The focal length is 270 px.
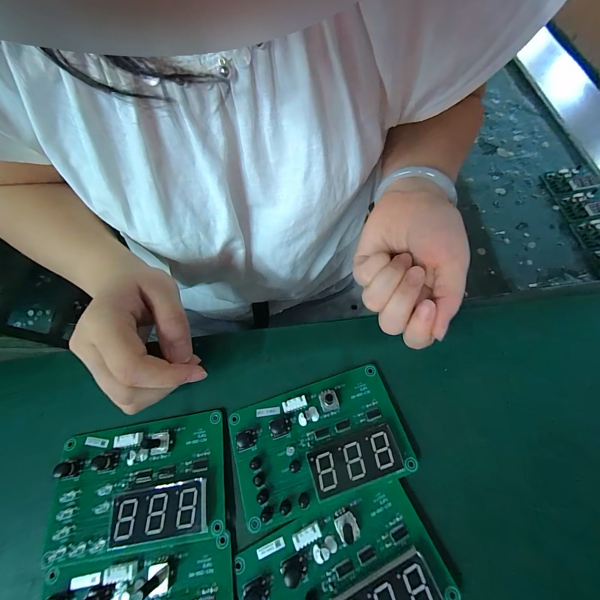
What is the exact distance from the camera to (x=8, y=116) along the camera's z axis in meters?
0.17

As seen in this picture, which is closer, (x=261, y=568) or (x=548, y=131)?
(x=261, y=568)

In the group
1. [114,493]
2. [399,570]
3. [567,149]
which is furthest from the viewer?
[567,149]

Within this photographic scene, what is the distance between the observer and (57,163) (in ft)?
0.65

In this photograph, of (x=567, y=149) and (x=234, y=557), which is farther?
(x=567, y=149)

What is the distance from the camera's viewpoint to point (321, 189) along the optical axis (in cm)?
21.6

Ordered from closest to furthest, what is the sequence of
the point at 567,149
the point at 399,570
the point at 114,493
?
the point at 399,570 < the point at 114,493 < the point at 567,149

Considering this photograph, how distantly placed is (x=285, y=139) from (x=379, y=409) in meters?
0.21

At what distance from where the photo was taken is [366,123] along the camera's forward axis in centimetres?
20.9

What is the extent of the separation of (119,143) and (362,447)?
27.0cm

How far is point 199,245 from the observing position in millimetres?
243

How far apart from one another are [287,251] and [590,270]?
0.75 m

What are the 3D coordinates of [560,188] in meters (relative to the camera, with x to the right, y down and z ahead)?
(0.666, -0.285, 0.690)

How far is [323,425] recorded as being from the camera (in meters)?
0.20

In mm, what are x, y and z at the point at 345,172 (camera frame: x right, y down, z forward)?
(37, -106, 224)

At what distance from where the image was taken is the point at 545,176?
0.71m

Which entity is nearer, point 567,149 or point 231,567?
point 231,567

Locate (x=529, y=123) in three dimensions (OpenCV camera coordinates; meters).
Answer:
(0.661, -0.511, 0.780)

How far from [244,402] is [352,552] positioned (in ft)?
0.39

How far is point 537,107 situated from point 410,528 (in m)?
1.12

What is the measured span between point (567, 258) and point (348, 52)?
74.5 cm

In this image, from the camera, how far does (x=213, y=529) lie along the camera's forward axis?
0.18m

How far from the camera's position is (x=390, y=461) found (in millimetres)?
179
